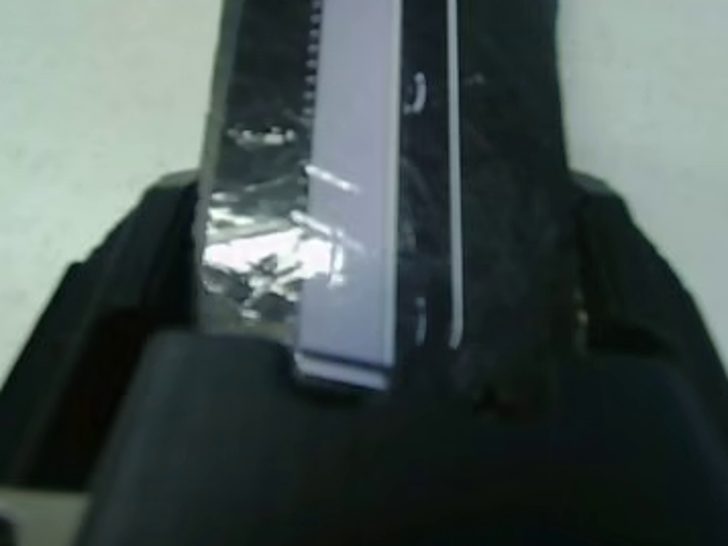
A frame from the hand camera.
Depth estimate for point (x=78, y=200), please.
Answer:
0.131 meters.
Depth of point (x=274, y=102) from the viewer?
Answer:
0.094 meters.
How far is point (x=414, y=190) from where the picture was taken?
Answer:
0.088 meters.
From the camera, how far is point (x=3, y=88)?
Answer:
0.138 meters.
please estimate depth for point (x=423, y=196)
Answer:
0.088 meters.
